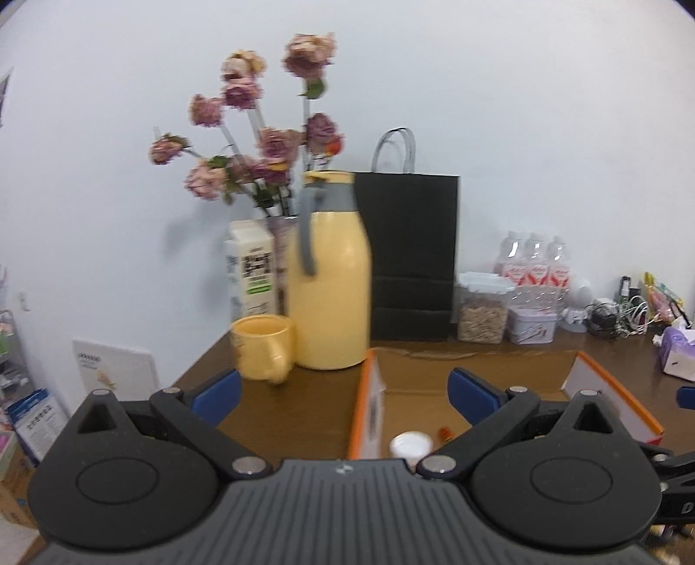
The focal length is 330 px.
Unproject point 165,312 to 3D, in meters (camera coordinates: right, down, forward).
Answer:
(-0.509, 0.062, 0.820)

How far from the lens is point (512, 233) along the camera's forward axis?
665 mm

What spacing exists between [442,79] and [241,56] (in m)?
0.451

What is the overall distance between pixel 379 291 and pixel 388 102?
1.405ft

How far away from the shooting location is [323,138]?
502mm

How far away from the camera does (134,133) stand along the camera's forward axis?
0.701m

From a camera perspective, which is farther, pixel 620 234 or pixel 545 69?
pixel 620 234

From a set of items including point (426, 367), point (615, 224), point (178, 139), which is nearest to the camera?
point (426, 367)

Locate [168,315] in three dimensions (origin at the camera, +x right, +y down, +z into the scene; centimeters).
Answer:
(-50.0, 7.1, 82.2)

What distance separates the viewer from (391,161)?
676 millimetres

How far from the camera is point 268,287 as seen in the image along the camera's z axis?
607 millimetres

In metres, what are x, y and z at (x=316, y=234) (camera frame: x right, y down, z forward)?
(-0.042, -0.083, 0.479)

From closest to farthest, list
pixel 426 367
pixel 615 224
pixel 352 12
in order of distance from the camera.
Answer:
pixel 426 367 → pixel 352 12 → pixel 615 224

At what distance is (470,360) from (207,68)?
894mm

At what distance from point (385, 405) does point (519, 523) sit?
0.402 metres

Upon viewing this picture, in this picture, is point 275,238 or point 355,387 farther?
point 275,238

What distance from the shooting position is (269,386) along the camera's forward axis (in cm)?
47.0

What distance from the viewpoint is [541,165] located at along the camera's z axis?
0.639 metres

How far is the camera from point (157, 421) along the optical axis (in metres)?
0.080

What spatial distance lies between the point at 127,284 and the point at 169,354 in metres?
0.249

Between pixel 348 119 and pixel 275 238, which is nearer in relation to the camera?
pixel 275 238

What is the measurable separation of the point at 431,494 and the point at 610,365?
26.82 inches

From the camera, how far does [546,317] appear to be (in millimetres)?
597
